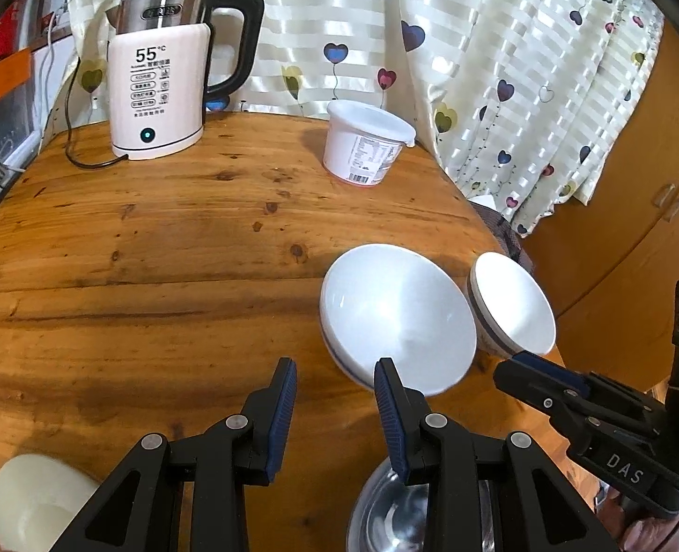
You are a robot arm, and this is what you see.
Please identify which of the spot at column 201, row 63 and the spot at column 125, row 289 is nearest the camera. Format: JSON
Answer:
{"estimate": "spot at column 125, row 289"}
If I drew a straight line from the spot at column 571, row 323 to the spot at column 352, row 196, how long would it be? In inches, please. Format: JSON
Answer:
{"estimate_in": 35.5}
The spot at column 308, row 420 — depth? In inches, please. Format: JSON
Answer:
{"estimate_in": 6.9}
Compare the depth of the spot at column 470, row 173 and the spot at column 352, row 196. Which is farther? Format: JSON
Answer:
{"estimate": "spot at column 470, row 173"}
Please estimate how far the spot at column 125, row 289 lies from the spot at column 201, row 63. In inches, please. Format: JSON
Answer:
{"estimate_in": 11.2}
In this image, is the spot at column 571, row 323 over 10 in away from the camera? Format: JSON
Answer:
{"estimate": true}
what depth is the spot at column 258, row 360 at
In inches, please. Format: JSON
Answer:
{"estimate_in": 7.5}
